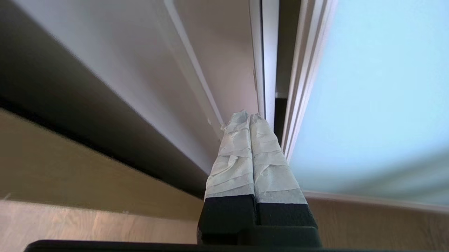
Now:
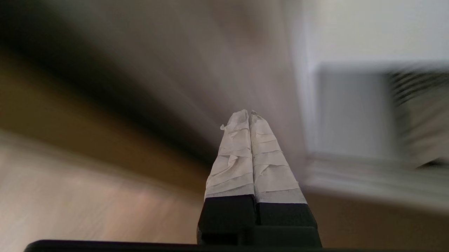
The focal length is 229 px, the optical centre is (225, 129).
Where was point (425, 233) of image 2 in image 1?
[366, 222]
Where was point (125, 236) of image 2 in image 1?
out of view
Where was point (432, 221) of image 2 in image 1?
[370, 211]
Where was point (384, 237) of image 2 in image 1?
[337, 229]
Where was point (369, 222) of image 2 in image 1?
[325, 217]
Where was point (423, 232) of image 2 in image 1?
[364, 221]
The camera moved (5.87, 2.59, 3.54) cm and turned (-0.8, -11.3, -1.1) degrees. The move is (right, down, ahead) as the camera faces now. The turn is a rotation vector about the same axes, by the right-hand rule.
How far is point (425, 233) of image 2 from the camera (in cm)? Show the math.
Match in image 1: (366, 222)
Lens distortion: small
Without the rotation = (366, 222) rotated by (0.8, 11.3, 1.1) degrees = (434, 236)
Parallax in x = 434 - 425 = 9 px, too small to triangulate
Depth ≈ 62.1 cm
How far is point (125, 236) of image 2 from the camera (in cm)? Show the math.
Match in image 1: out of view, so can't triangulate
Depth ≈ 91.0 cm
